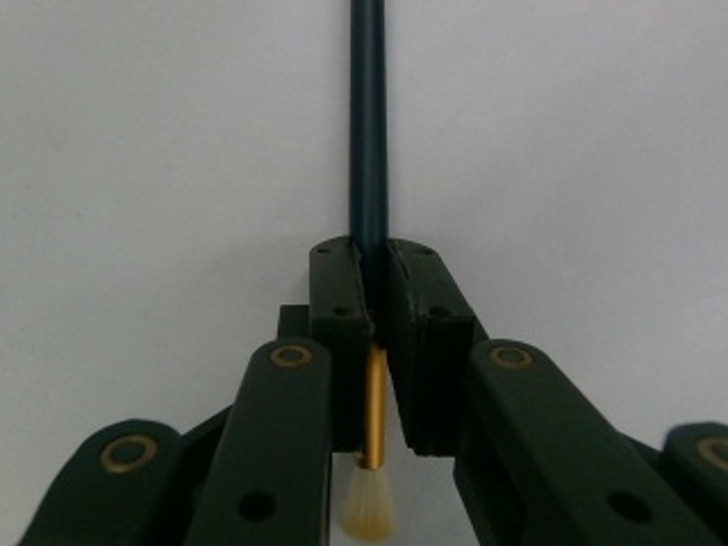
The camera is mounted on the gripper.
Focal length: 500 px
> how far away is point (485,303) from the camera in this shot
The depth is 0.112 m.
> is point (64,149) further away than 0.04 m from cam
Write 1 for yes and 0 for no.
1
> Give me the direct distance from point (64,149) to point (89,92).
roughly 0.013 m
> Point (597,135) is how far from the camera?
Depth: 0.110 m.
